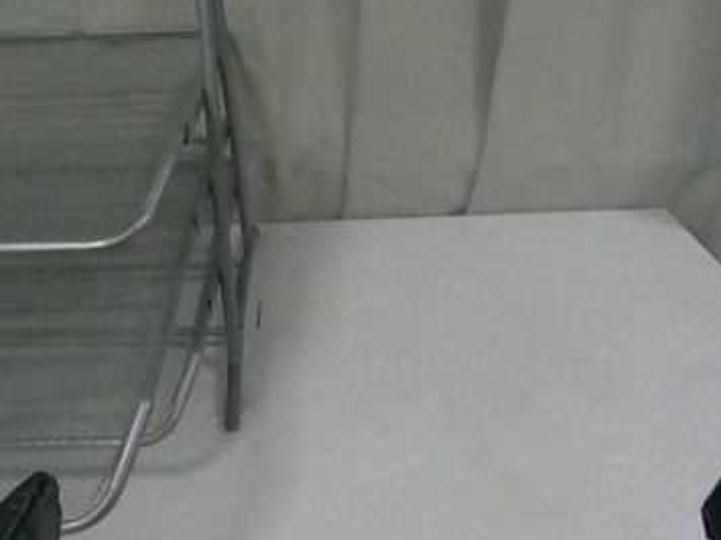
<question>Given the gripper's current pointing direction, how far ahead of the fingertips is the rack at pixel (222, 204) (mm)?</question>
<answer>384 mm more.</answer>
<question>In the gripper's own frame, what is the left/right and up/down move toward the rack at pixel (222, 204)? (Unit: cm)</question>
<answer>It's 5.3 cm to the left and 13.2 cm down.</answer>
